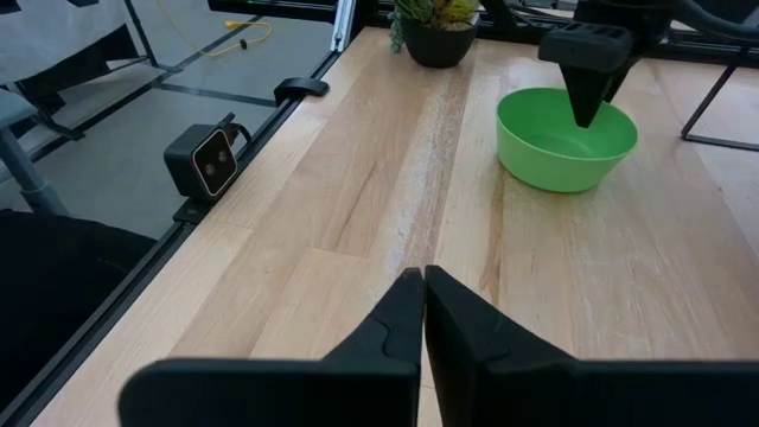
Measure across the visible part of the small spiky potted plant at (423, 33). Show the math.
Real size ≈ 10.6 cm
Edges: (391, 33), (474, 33)
Size in the image = 474 - 391 = 83 px
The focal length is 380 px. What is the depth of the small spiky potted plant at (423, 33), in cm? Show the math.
Distance = focal length · real size / size in the image = 380 · 10.6 / 83 = 48.5 cm
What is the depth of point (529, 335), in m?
0.066
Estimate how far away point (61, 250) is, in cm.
35.3
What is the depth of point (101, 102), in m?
1.867
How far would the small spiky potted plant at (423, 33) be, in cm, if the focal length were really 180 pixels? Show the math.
Distance = focal length · real size / size in the image = 180 · 10.6 / 83 = 23.0 cm
